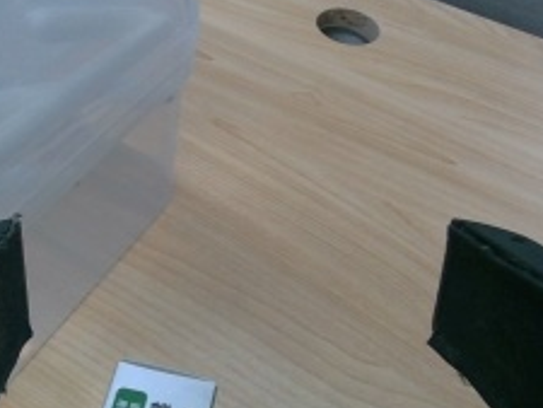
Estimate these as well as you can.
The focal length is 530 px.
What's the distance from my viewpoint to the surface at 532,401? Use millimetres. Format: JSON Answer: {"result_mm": 81}
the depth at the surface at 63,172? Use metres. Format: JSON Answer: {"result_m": 0.17}
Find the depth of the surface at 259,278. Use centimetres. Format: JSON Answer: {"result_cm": 27}
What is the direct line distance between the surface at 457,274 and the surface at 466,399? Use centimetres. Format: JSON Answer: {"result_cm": 18}
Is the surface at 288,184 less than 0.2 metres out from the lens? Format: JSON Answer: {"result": false}
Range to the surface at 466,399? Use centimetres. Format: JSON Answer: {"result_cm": 25}
